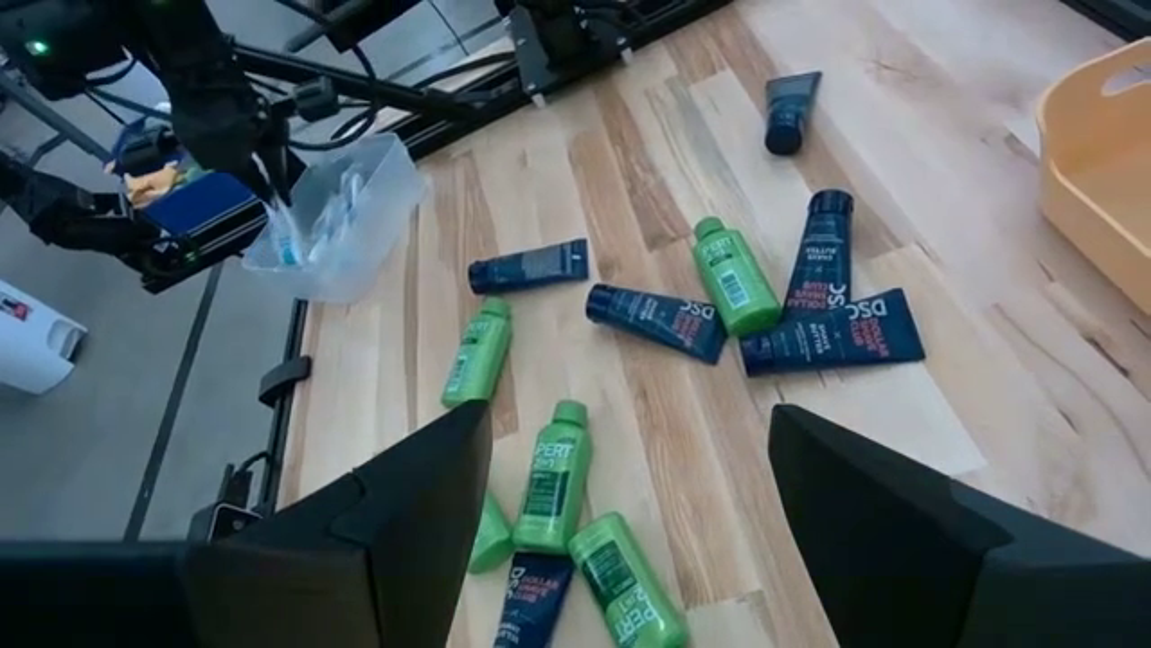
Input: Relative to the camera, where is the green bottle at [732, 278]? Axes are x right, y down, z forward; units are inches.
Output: (4.2, -1.3, 15.7)
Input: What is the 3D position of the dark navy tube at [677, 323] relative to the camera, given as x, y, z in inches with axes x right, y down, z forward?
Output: (2.8, -0.1, 16.1)
